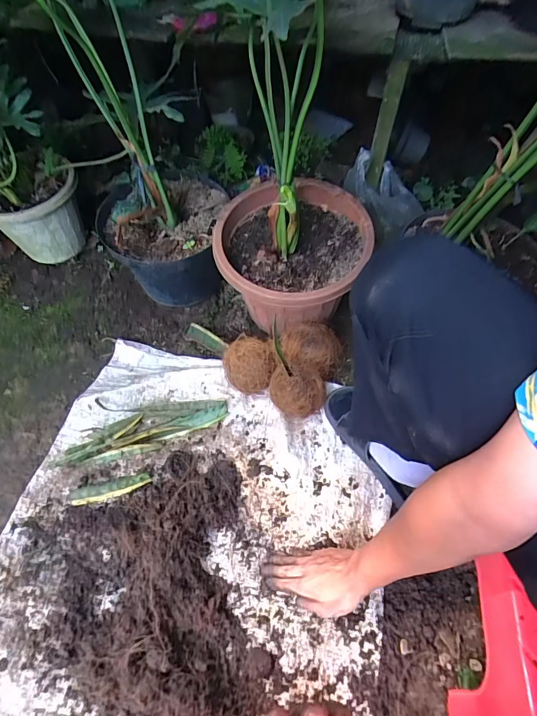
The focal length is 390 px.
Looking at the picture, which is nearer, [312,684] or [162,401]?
[312,684]

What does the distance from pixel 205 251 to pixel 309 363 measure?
0.30 m

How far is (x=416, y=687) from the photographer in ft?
1.82

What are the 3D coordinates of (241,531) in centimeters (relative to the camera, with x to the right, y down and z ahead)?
(-4.6, 29.2, 65.8)

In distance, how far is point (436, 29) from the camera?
73.2cm

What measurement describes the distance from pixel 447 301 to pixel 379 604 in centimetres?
52.0

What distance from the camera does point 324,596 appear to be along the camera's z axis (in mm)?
540

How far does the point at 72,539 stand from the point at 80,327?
1.499ft

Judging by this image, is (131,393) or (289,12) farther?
(131,393)

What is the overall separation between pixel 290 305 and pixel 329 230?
208 mm

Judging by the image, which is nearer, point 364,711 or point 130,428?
point 364,711

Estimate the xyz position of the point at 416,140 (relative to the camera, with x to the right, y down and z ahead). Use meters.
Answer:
(0.436, -0.640, 1.147)

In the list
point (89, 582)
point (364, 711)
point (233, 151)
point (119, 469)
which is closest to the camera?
point (364, 711)

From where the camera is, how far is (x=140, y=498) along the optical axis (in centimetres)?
67.3

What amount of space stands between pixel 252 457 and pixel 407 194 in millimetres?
754

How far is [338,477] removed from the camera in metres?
0.69

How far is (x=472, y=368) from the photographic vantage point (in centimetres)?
32.3

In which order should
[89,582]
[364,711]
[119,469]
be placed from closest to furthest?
1. [364,711]
2. [89,582]
3. [119,469]

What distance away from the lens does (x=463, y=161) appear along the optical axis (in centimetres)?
118.7

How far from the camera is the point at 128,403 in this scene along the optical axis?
0.78 metres

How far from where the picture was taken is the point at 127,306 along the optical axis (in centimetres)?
94.1

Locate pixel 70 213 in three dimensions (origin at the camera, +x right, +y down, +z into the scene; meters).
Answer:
(-0.469, -0.342, 0.925)

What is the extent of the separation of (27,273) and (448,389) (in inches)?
41.17
